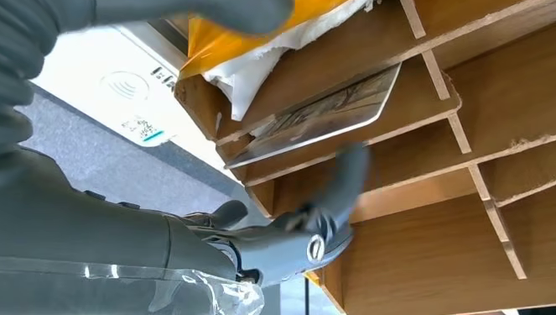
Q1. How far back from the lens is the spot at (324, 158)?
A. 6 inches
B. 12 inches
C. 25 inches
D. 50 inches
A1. A

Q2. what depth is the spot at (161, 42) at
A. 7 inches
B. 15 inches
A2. A

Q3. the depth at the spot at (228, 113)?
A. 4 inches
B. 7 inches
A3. B

